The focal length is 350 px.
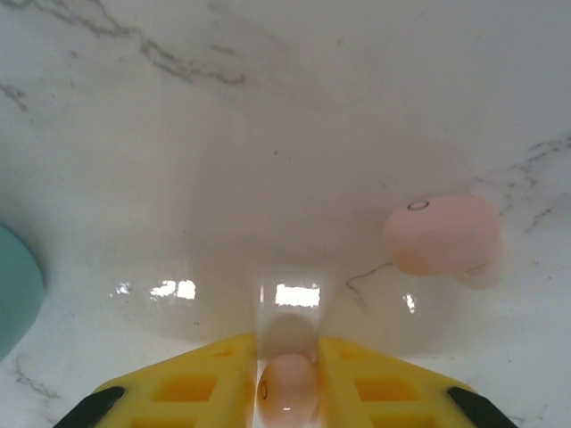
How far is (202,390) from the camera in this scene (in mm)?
71

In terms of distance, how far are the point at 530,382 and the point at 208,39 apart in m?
0.115

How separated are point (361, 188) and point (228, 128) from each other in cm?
3.0

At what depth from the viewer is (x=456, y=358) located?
0.092 meters

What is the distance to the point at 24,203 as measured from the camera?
80mm

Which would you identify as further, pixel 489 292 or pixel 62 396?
pixel 62 396

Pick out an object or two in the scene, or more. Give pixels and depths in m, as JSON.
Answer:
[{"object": "held peach earbud", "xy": [287, 388], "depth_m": 0.083}]

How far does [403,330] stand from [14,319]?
9.0 centimetres

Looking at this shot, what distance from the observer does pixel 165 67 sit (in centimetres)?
6.6

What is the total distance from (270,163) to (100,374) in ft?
0.266

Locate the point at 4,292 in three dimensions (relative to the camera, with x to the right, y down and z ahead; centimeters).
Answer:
(-5.8, 1.6, 7.2)

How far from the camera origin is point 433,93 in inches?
2.57

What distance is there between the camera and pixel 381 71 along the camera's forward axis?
0.211ft

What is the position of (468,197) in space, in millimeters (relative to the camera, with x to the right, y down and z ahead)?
(37, -4, 71)

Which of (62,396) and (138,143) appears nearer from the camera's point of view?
(138,143)

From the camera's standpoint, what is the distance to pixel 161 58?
0.215 ft

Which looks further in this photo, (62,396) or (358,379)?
(62,396)

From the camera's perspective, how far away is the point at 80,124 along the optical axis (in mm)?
71
